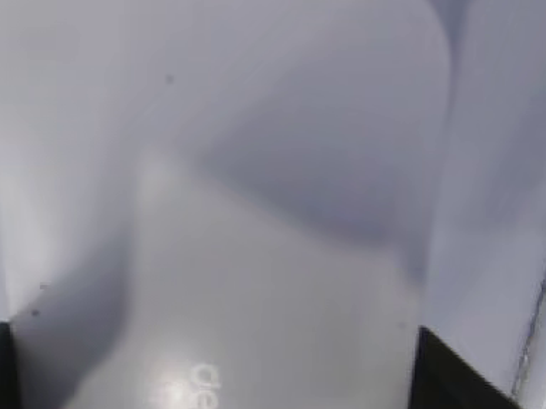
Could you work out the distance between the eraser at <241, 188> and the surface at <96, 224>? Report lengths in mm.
21 millimetres
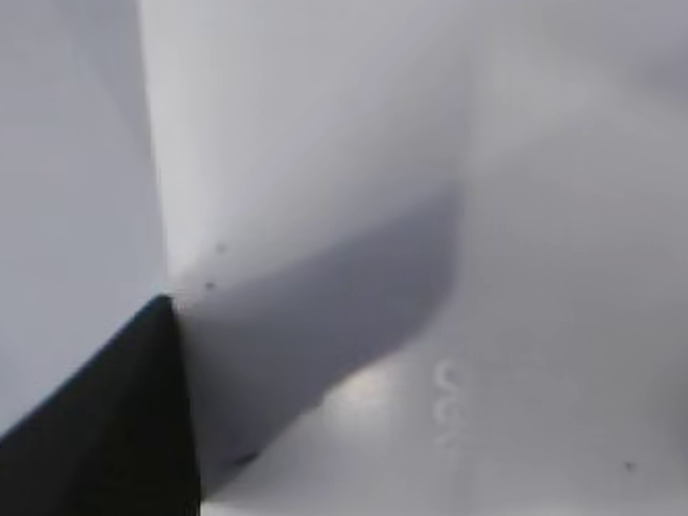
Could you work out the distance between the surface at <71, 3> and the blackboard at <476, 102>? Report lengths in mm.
66 millimetres
